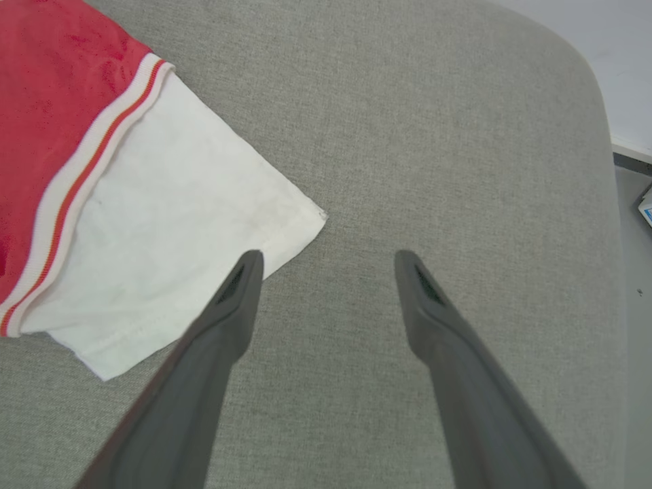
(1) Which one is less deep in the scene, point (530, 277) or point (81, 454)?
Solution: point (81, 454)
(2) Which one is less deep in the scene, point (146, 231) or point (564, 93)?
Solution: point (146, 231)
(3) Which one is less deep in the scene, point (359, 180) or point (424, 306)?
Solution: point (424, 306)
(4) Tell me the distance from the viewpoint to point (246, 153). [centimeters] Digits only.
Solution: 19.1
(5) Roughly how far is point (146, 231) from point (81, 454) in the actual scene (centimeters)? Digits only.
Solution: 11.0
